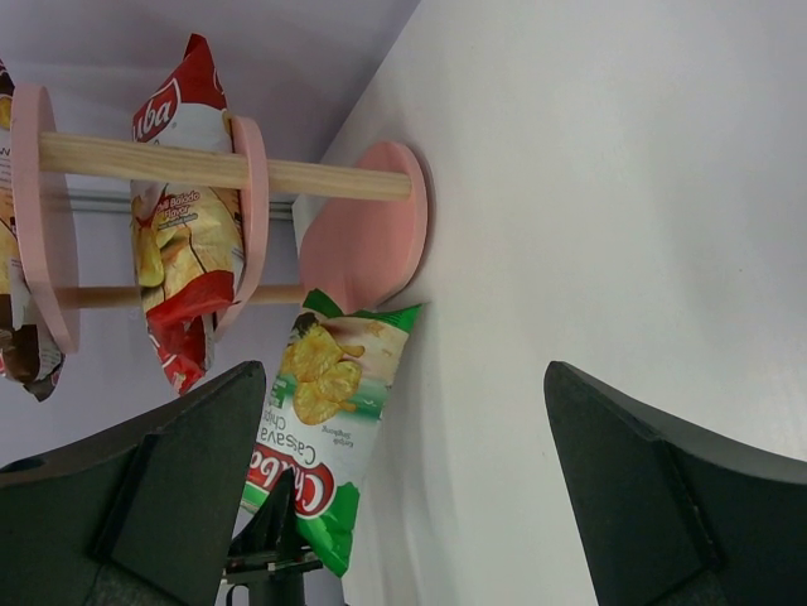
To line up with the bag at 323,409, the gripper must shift left.
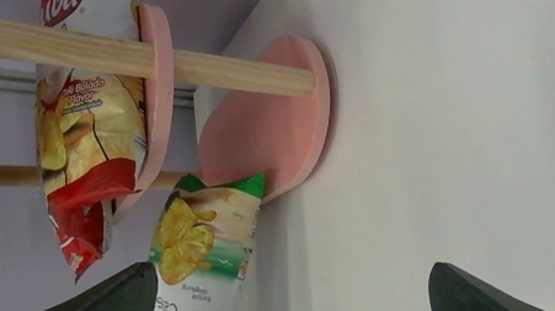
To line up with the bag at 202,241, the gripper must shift left.
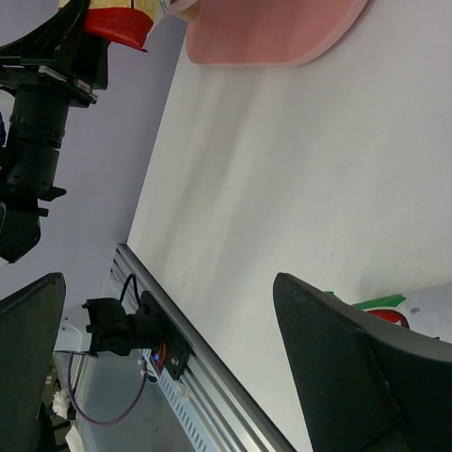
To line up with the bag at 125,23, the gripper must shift left.
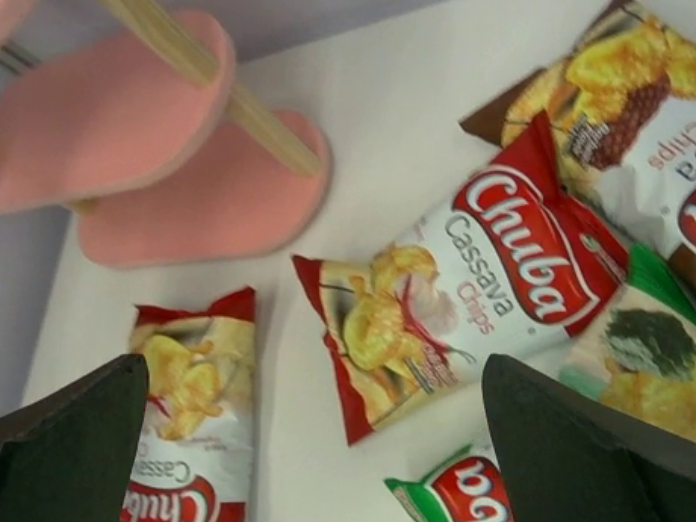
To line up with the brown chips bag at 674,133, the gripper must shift right.
